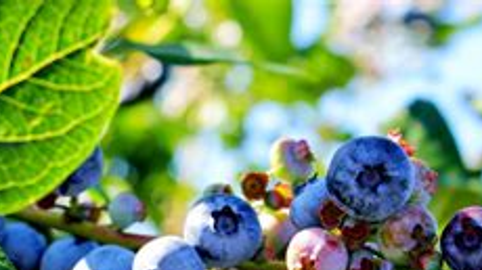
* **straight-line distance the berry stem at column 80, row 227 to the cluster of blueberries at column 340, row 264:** 6.5 cm.
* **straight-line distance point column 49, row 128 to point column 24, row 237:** 9.6 cm.
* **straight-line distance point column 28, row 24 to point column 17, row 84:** 1.0 cm.
